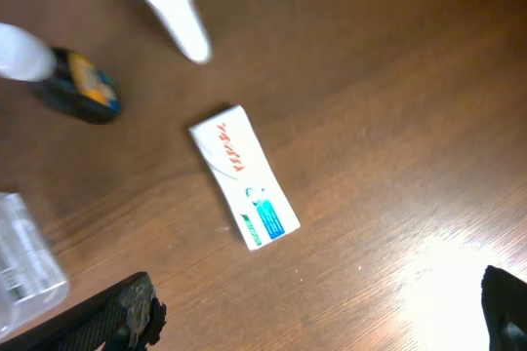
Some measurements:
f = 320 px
**Which direction, right or left, takes the gripper closer to the white cap at (25,58)?**
Left

**In the camera's frame, what displacement brings the white carton at (224,136) to where the white cap at (25,58) is? Give left/right, up/down and forward/back.**
10.4 centimetres to the left; 4.0 centimetres up; 8.3 centimetres back

